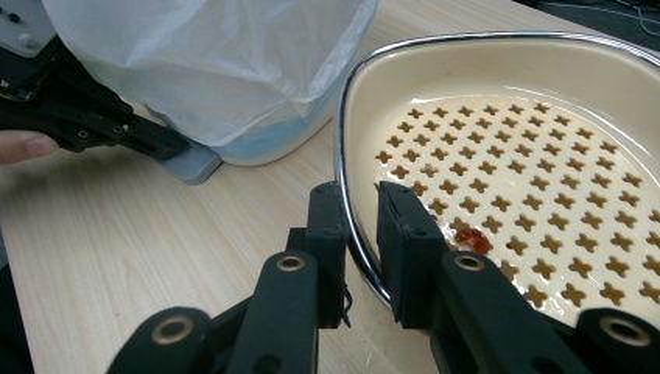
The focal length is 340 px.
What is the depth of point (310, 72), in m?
0.218
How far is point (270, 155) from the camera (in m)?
0.280
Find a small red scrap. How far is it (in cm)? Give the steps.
Position in the image: (472, 239)
Edge pixels: (455, 234), (491, 244)
Apparent size = sqrt((491 - 455)**2 + (244 - 234)**2) = 37 px
Actual size ~ 1.3 cm
Depth = focal length * actual size / apparent size = 340 * 1.3 / 37 = 11.9 cm
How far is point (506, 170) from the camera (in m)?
0.153
